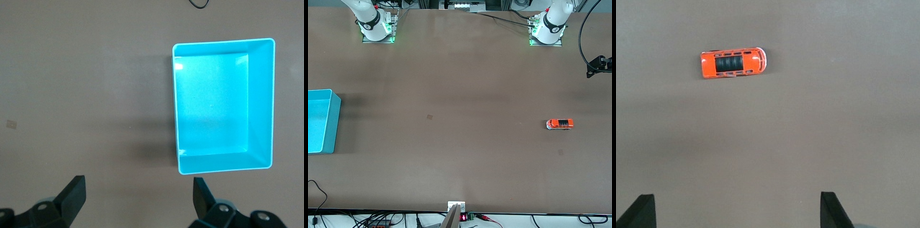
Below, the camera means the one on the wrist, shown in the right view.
Current distance from fingertips to the bus at [732, 64]?
Options: 10.0 inches | 20.8 inches | 14.4 inches | 6.9 inches
14.4 inches
